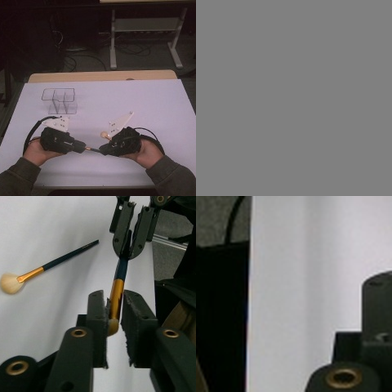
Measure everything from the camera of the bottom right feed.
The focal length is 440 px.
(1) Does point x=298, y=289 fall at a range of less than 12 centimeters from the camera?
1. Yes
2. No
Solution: 2. No
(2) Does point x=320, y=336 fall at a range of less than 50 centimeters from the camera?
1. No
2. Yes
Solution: 2. Yes
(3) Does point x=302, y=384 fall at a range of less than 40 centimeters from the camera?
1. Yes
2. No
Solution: 1. Yes
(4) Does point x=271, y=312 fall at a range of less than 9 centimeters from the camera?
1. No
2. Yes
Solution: 1. No
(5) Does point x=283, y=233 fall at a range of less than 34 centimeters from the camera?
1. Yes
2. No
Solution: 1. Yes
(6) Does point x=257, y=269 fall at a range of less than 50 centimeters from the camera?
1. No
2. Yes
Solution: 2. Yes
